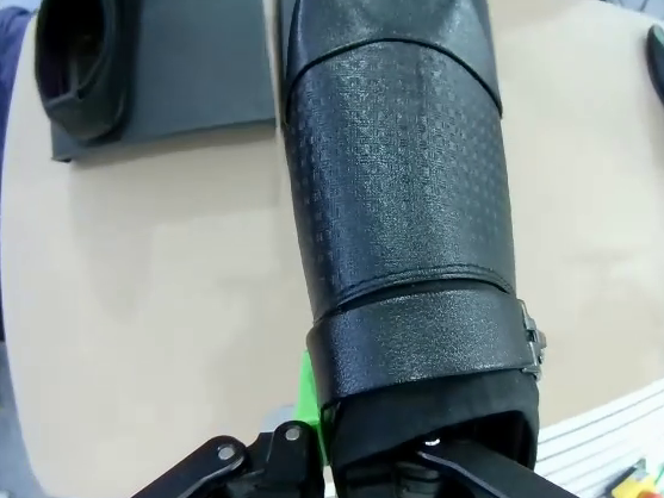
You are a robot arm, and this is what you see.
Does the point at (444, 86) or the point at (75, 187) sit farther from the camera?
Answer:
The point at (75, 187)
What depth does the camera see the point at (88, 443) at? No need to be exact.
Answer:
~36 centimeters
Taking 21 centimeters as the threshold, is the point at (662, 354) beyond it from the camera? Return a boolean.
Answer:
True
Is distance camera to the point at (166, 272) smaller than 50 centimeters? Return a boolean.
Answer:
True
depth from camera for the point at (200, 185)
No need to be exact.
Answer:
~41 centimeters
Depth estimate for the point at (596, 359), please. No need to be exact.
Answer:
~44 centimeters
